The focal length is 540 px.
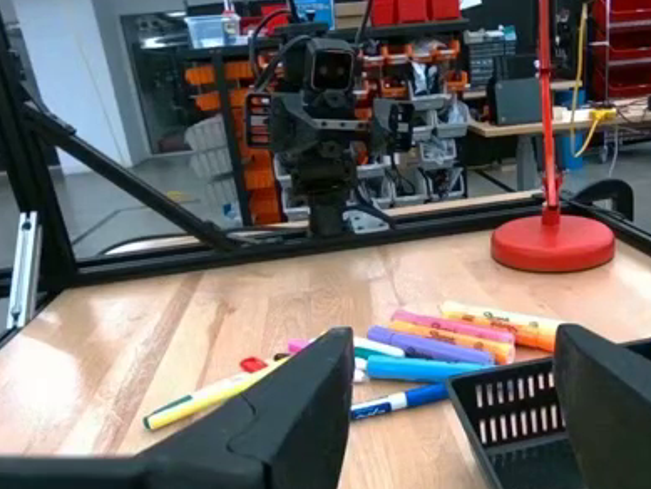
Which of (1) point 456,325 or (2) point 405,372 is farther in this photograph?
(1) point 456,325

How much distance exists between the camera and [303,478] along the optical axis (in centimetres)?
7.2

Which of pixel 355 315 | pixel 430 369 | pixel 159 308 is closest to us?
pixel 430 369

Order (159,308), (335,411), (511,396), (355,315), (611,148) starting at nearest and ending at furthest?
(335,411) < (511,396) < (355,315) < (159,308) < (611,148)

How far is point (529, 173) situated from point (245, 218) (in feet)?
4.599

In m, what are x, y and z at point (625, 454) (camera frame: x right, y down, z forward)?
(0.043, 0.031, 0.073)

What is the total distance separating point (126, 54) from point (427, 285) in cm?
525.0

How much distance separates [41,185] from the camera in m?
0.716

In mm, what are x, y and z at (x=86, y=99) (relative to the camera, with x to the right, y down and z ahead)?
(-2137, -1307, 5215)

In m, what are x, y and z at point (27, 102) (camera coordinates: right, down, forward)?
(-0.346, -0.166, 0.686)

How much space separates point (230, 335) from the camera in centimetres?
55.4

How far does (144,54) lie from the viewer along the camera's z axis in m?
5.175

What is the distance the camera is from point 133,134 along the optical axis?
5318 mm

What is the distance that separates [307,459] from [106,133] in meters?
5.703

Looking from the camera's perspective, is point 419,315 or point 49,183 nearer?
point 419,315

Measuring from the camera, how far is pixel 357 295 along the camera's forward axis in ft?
1.975

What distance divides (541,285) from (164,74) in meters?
5.213

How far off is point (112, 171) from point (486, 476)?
0.611 meters

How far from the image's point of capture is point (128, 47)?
5.164m

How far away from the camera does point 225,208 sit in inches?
112.68

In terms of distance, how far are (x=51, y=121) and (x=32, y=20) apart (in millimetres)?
5189

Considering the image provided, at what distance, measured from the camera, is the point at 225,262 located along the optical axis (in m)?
0.760

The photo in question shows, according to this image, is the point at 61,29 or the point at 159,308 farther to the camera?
the point at 61,29
